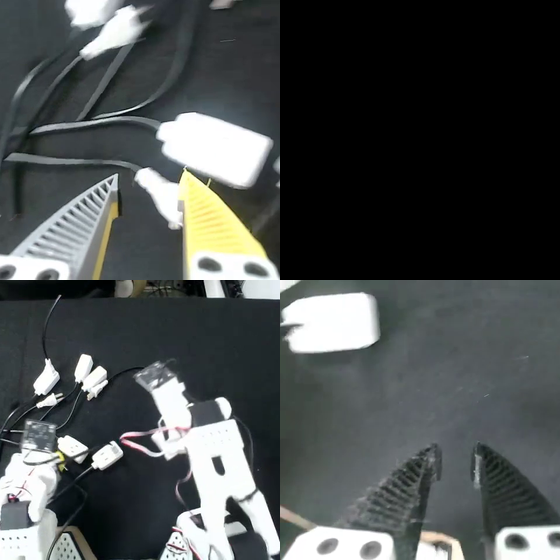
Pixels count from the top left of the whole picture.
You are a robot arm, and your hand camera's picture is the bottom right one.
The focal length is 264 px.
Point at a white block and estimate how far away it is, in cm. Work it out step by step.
Position in the image: (332, 322)
Edge pixels: (292, 326), (378, 318)
Apparent size = √((378 − 292)² + (326 − 318)²) = 86 px
True size ≈ 6.0 cm
Depth = focal length × true size ÷ apparent size = 264 × 6.0 ÷ 86 = 18.4 cm
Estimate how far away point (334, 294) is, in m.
0.177
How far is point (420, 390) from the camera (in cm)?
19.9
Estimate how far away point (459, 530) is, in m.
0.241
